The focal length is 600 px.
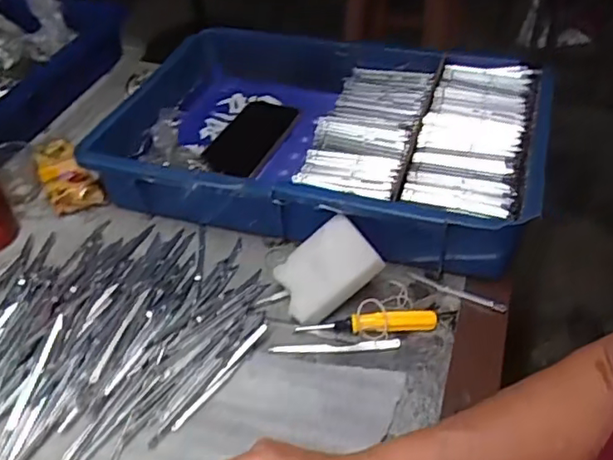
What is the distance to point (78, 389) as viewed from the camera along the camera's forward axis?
0.445 metres

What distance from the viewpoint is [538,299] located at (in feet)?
4.027

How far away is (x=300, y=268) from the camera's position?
49.7 cm

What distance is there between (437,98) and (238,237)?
9.26 inches

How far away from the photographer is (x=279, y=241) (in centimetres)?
56.1

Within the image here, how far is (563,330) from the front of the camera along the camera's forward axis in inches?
47.42

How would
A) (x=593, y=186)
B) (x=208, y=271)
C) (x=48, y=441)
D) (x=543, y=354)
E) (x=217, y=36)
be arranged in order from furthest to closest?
(x=593, y=186)
(x=543, y=354)
(x=217, y=36)
(x=208, y=271)
(x=48, y=441)

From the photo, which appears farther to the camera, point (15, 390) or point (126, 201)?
point (126, 201)

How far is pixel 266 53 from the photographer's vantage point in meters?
0.708

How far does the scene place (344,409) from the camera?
1.413 ft

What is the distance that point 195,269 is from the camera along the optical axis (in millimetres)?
548

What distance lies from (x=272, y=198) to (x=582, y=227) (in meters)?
1.006

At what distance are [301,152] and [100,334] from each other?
0.286 metres

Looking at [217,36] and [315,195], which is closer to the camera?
[315,195]

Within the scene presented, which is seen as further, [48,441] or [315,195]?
[315,195]

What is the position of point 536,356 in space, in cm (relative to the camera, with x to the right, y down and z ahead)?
(46.1, 25.4, 120.0)

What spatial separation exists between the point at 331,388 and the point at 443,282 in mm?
139

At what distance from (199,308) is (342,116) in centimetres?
24.5

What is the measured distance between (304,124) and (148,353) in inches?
12.48

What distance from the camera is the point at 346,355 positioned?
472 mm

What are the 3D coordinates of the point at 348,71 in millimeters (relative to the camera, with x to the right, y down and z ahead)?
(46, -174, 659)

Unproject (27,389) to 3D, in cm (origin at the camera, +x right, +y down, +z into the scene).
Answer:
(-20.9, 11.9, 44.9)

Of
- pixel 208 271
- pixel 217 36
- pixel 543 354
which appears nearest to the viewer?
pixel 208 271
